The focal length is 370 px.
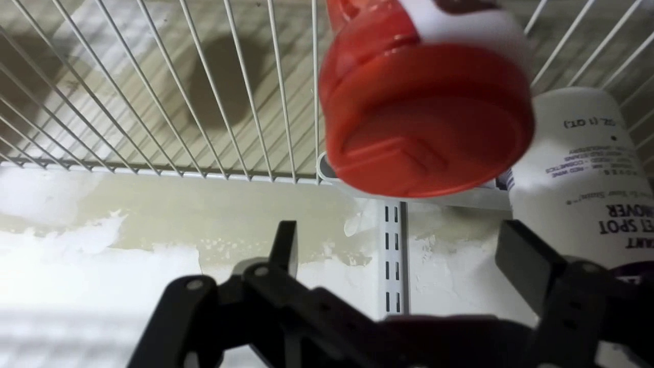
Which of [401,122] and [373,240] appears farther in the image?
[373,240]

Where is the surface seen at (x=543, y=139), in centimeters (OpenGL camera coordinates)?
(13.8, 3.0, -24.2)

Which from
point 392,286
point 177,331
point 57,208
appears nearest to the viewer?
point 177,331

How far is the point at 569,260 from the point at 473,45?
0.278ft

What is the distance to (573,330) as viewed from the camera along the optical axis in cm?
8.1

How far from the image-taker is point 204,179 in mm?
422

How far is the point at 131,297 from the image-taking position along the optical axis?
37.5 centimetres

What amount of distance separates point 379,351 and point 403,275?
12.45 inches

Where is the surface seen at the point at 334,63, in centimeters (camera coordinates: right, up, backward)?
(0.1, 3.5, -10.6)

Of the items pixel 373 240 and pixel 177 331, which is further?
pixel 373 240

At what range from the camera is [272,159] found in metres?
0.439

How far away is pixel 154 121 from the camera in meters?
0.468

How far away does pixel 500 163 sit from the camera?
120mm

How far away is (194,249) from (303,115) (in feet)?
0.673

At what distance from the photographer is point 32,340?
361mm

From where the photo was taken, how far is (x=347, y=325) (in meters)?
0.084

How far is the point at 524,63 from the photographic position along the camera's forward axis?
104 mm

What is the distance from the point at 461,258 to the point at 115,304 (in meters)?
0.353

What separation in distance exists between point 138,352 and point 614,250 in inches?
8.92

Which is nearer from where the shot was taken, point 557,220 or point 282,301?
point 282,301

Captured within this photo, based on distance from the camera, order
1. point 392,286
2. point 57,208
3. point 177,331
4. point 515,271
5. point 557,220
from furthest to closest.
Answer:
point 57,208
point 392,286
point 557,220
point 515,271
point 177,331

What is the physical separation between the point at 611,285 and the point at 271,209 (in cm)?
33.5

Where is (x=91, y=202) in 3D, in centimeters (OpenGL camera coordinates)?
(-26.0, -1.7, -40.9)
